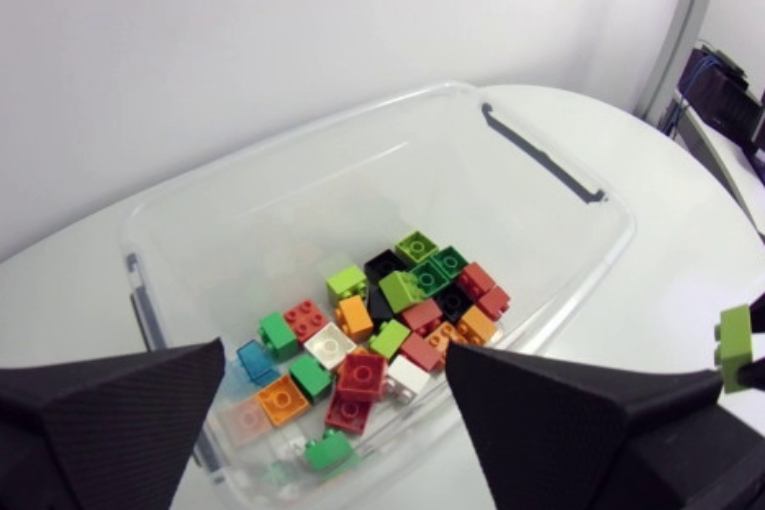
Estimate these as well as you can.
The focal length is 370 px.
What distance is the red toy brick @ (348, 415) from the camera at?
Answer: 0.266 metres.
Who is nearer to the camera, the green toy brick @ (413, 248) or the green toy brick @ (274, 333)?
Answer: The green toy brick @ (274, 333).
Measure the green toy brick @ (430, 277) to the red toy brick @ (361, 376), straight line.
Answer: 0.115 metres.
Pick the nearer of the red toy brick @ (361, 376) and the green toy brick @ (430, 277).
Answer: The red toy brick.
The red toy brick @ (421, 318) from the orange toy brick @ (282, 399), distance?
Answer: 0.133 metres.
